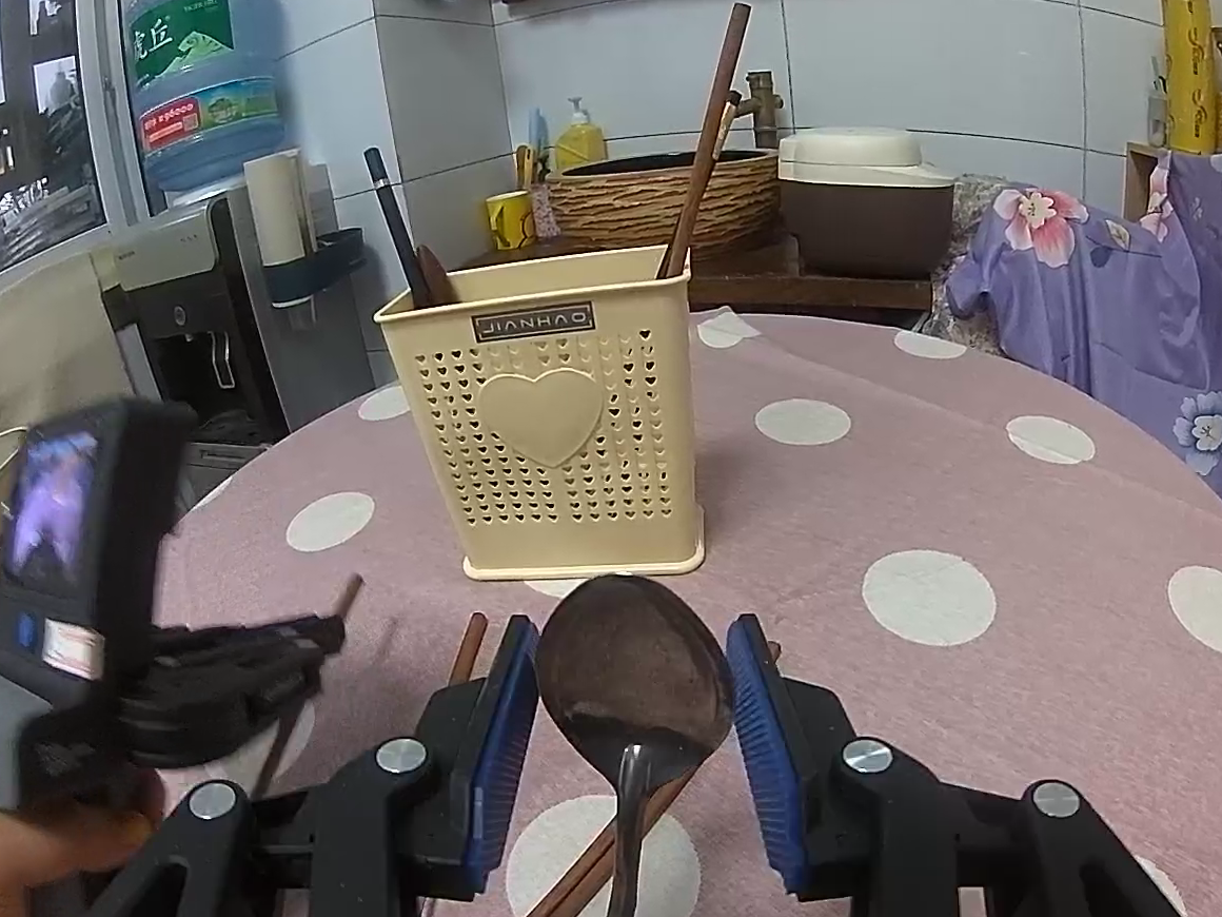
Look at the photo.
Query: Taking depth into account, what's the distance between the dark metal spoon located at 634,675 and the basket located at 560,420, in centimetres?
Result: About 19.7 cm, straight-line.
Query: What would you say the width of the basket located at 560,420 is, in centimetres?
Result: Something like 13.0 cm.
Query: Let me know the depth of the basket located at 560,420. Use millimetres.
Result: 291 mm from the camera.
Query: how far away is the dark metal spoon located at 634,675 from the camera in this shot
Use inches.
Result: Looks like 4.1 in.
